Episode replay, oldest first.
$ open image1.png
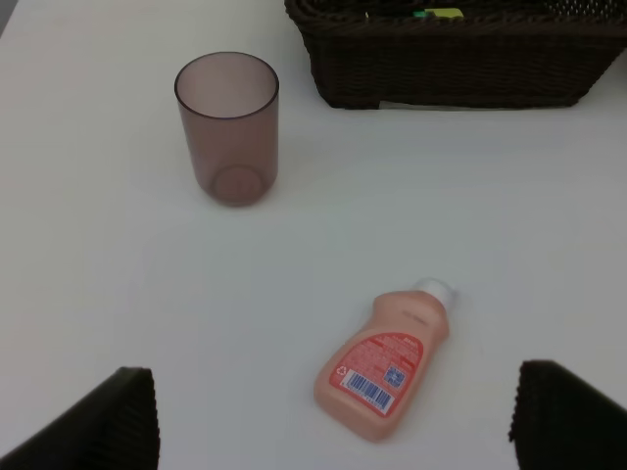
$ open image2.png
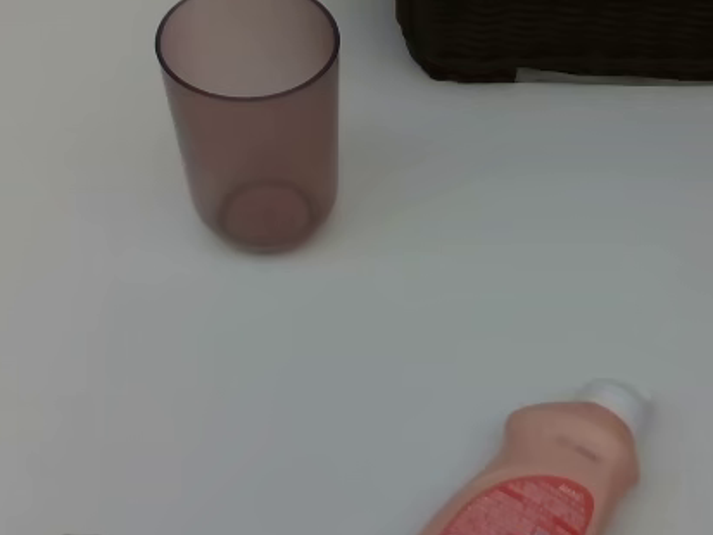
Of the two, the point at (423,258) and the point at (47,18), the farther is the point at (47,18).
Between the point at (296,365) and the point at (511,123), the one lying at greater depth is the point at (511,123).
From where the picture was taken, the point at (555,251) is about 47.1 cm away.
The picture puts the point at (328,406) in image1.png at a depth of 36.1 cm.
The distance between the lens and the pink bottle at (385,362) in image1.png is 36.2 cm.
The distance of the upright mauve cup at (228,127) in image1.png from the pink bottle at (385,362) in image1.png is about 17.9 cm.
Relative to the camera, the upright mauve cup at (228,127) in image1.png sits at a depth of 38.4 cm.
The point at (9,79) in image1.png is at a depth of 53.1 cm.
